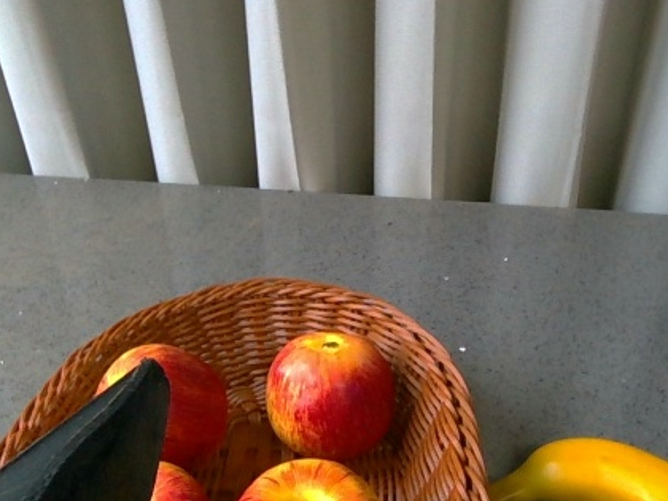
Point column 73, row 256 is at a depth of 61.6cm.
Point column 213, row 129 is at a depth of 71.6cm.
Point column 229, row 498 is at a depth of 35.3cm.
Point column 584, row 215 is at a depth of 66.2cm.
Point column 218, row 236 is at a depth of 64.3cm.
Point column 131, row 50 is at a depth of 70.0cm.
